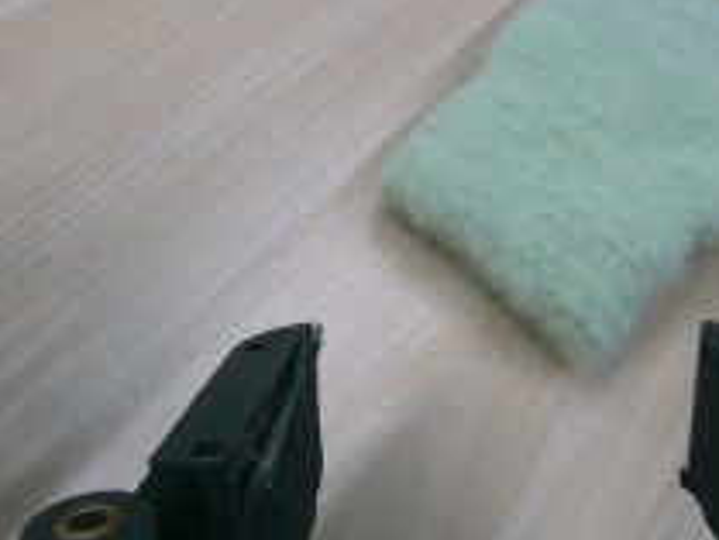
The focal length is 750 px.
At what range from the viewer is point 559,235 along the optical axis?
0.472 ft

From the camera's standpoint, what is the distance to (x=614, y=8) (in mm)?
170

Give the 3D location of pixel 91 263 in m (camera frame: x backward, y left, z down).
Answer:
(-0.148, 0.050, -0.001)

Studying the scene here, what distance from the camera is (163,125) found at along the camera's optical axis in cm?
16.8

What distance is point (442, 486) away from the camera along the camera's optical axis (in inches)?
5.22

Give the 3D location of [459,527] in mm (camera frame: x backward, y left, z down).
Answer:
(-129, -18, 46)

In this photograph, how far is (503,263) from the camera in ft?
0.48

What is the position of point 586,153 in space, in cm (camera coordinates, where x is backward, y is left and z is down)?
(-15.2, -4.7, -2.4)

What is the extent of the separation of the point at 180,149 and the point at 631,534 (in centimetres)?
12.0

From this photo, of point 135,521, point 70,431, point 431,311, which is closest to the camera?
point 135,521

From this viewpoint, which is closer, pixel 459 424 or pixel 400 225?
pixel 459 424

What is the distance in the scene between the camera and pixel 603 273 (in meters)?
0.14

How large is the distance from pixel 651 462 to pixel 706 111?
0.08m

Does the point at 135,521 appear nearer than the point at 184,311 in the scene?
Yes

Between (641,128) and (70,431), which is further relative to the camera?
(641,128)

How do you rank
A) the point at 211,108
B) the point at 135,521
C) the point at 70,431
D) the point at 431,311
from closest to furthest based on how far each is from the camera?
the point at 135,521 → the point at 70,431 → the point at 431,311 → the point at 211,108

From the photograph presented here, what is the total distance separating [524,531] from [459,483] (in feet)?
0.05

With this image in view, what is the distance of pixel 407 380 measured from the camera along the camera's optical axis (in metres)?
0.14

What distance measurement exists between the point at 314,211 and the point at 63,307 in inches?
2.03

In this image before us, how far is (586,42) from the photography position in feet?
0.54

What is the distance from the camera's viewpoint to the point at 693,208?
0.14 meters

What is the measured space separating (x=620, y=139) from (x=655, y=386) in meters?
0.05

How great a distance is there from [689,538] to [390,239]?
0.08 meters
